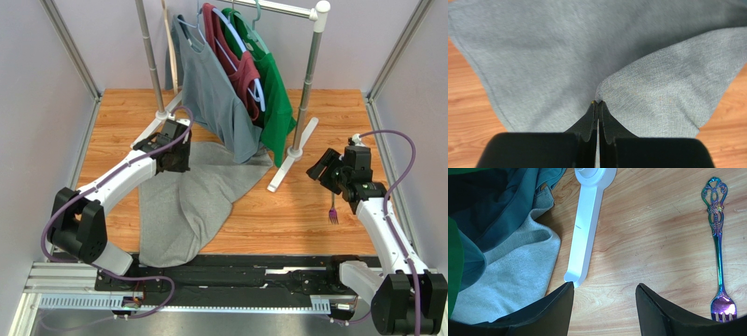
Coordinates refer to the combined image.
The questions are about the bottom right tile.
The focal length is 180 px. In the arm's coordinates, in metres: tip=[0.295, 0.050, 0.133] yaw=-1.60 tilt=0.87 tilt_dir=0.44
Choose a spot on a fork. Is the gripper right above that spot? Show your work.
Fork: at (718, 245)
Going straight down, the gripper lands at: (643, 267)
Error right in the picture ≈ 0.090 m
Error up in the picture ≈ 0.032 m
Picture right, in the arm's axes = (cos(yaw), sin(yaw)) = (cos(-1.60), sin(-1.60)) = (-0.029, -1.000)
Picture up, in the arm's axes = (-sin(yaw), cos(yaw)) = (1.000, -0.029)
Move = error right × picture right + error up × picture up = 0.090 × (-0.029, -1.000) + 0.032 × (1.000, -0.029) = (0.029, -0.091) m
New position = tip + move = (0.295, 0.050) + (0.029, -0.091) = (0.324, -0.041) m
Length of the move = √(0.029² + (-0.091)²) = 0.096 m
Lined up (within 0.02 m)? 0.096 ≥ 0.02, so no
